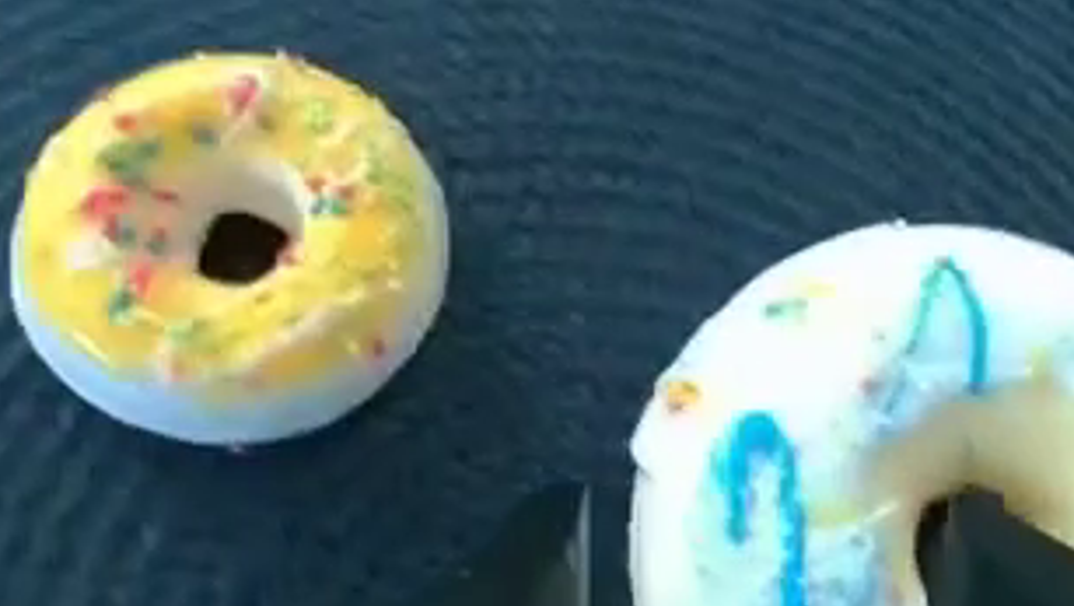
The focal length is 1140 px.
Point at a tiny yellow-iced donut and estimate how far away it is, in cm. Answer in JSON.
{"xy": [229, 250], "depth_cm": 14.2}
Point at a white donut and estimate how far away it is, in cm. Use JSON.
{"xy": [928, 362], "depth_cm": 11.2}
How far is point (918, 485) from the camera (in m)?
0.111
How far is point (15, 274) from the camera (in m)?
0.132
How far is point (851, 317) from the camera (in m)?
0.113
